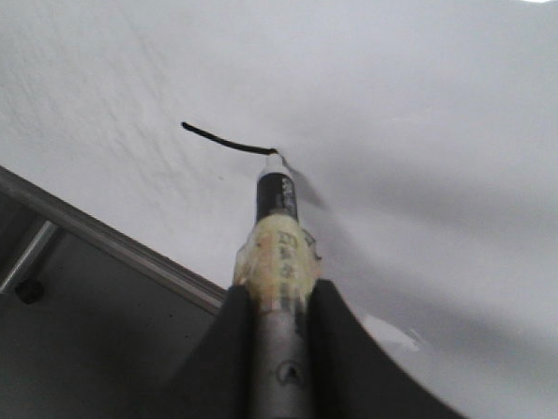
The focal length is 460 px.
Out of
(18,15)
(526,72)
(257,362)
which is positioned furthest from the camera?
(18,15)

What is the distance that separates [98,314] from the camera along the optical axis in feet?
3.91

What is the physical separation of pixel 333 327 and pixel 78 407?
4.008 feet

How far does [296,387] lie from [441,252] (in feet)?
0.34

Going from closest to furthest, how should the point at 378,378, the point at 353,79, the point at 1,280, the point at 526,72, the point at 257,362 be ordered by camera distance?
the point at 378,378 → the point at 257,362 → the point at 526,72 → the point at 353,79 → the point at 1,280

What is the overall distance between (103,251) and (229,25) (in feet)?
0.56

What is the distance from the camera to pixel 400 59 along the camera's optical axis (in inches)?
5.85

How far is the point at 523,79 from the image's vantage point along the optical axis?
134 mm

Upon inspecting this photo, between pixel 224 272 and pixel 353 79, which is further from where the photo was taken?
pixel 224 272

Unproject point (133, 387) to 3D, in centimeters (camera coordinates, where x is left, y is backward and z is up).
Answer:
(34.4, -110.9, -41.9)

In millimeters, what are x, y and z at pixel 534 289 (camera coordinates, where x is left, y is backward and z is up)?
(-89, -164, -28)

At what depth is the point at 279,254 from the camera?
0.13m

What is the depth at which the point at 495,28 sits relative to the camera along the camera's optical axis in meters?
0.13

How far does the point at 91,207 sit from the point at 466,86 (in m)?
0.22

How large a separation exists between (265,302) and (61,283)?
4.180 ft

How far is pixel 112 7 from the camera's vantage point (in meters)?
0.20

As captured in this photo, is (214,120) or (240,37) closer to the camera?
(240,37)

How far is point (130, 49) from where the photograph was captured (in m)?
0.20

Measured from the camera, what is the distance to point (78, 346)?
1170mm

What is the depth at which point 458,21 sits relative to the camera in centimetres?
13.6

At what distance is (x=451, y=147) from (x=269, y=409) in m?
0.11

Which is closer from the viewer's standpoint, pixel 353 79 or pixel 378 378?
pixel 378 378

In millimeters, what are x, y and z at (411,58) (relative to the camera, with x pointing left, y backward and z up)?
(-43, -147, 48)
